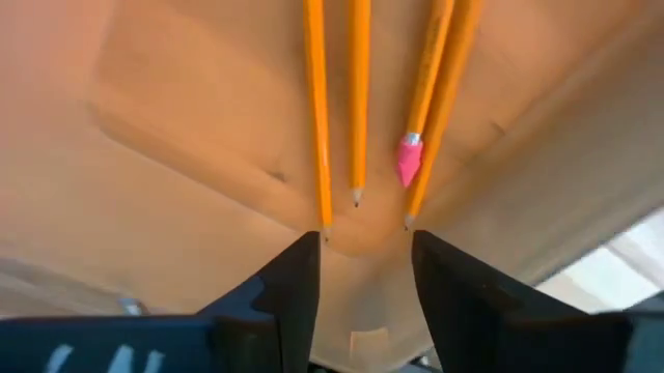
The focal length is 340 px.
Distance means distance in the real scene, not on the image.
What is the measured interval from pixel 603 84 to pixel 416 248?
11.7 centimetres

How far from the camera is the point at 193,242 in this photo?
0.657 feet

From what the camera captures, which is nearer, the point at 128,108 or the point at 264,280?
the point at 264,280

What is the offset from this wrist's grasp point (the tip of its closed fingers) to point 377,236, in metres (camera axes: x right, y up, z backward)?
(0.013, -0.011, -0.093)

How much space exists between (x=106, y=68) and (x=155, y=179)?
0.186ft

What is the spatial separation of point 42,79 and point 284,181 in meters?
0.113

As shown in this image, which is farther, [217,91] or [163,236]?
[163,236]

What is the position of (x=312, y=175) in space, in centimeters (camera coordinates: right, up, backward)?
(-1.3, 0.6, -17.5)

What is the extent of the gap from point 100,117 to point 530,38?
191 mm

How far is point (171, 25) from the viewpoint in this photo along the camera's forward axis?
5.17 inches

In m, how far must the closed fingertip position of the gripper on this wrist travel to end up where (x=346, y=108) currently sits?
0.070

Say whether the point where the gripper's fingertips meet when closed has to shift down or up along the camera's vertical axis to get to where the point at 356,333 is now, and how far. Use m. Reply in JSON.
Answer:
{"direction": "down", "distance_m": 0.069}

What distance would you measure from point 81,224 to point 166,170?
0.068 metres

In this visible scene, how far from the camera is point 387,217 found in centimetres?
19.3

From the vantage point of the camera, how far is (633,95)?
0.130 meters

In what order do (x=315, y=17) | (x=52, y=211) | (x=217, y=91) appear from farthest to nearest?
1. (x=52, y=211)
2. (x=217, y=91)
3. (x=315, y=17)

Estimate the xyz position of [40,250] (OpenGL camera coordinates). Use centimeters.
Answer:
(-17.8, -3.8, -20.0)

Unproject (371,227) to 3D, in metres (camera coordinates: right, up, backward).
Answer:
(0.020, -0.023, -0.197)

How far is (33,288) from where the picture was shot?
0.219 m

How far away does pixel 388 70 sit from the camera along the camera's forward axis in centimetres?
14.4

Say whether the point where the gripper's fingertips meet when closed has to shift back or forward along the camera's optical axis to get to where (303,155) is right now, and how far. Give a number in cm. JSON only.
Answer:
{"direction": "forward", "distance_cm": 5.9}

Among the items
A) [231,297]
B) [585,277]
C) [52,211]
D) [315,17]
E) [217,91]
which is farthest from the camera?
[585,277]

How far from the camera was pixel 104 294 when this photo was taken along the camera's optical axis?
22.5 centimetres

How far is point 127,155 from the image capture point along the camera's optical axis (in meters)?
0.164

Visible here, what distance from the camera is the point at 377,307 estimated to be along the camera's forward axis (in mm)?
197

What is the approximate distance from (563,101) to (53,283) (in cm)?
31.3

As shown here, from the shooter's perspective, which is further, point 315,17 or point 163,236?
point 163,236
